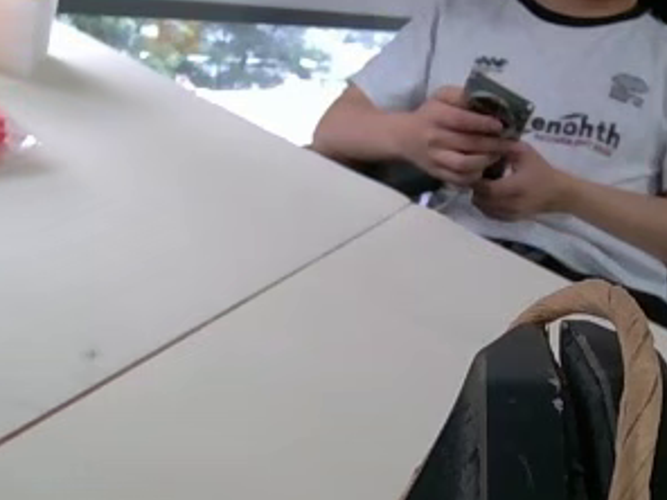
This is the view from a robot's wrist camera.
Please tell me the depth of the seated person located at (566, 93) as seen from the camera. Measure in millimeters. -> 1112 mm.
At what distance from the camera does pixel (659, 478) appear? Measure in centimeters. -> 6.4 cm.
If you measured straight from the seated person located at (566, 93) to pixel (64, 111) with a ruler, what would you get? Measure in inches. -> 26.2 in.
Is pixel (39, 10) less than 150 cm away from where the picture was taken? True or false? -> True.
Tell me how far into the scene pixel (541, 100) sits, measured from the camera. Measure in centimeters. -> 111.8 cm.
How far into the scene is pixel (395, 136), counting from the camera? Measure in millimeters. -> 1038 mm.
